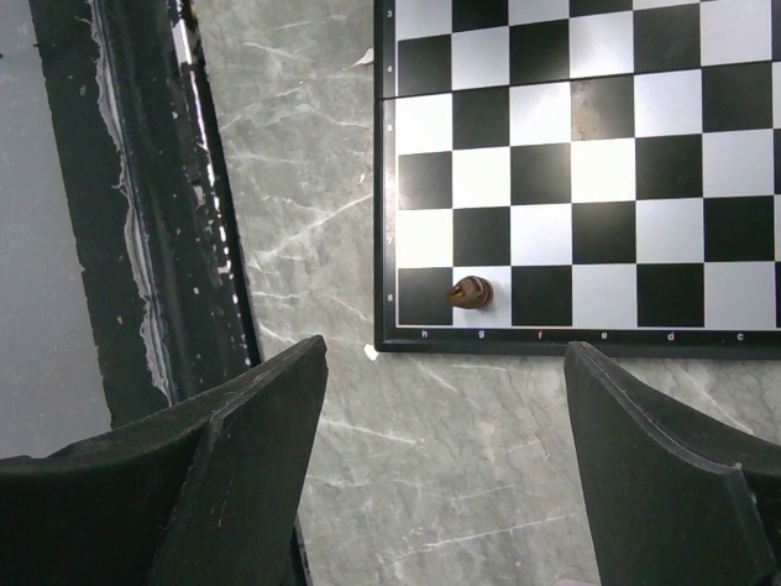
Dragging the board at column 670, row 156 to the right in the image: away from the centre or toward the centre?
Away from the centre
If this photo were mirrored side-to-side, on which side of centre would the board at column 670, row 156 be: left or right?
Left
